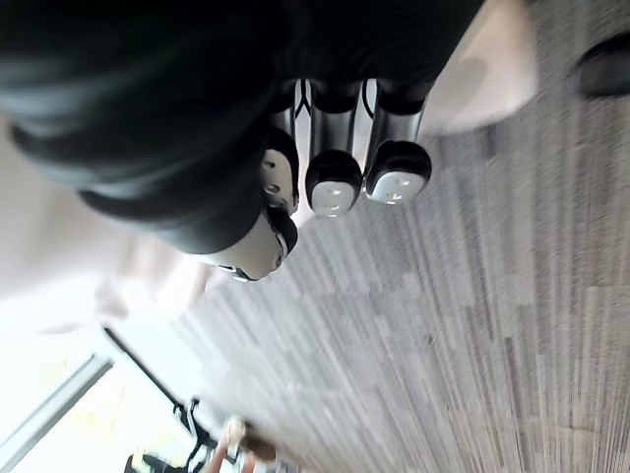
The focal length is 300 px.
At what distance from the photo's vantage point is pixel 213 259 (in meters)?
0.08

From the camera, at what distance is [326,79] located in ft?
0.23

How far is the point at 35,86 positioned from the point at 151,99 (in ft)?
0.05

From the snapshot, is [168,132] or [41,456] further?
[41,456]

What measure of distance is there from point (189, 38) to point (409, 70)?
0.05m

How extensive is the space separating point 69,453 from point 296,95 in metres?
2.51

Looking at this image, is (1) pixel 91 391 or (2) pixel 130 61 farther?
(1) pixel 91 391

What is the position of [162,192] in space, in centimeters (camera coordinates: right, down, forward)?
(-2.8, -1.1, 5.8)

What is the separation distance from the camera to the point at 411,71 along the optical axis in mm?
69

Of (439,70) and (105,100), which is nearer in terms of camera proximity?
(105,100)

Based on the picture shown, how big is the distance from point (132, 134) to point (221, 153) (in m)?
0.02

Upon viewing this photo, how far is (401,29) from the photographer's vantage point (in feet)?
0.19

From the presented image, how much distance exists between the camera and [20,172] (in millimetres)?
163

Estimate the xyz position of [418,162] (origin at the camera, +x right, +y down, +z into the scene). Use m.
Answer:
(0.035, -0.027, 0.093)

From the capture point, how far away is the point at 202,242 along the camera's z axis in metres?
0.07

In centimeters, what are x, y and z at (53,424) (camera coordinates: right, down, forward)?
(-145.6, 101.3, 167.8)

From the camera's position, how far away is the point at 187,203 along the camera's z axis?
6.2 cm

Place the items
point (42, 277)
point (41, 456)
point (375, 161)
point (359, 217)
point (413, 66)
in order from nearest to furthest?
point (413, 66), point (375, 161), point (42, 277), point (359, 217), point (41, 456)

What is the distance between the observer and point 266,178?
88 mm

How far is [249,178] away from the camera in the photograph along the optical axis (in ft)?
0.23

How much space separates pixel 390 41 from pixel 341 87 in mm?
25

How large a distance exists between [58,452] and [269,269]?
244.7 cm

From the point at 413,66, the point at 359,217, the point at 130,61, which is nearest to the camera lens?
the point at 130,61
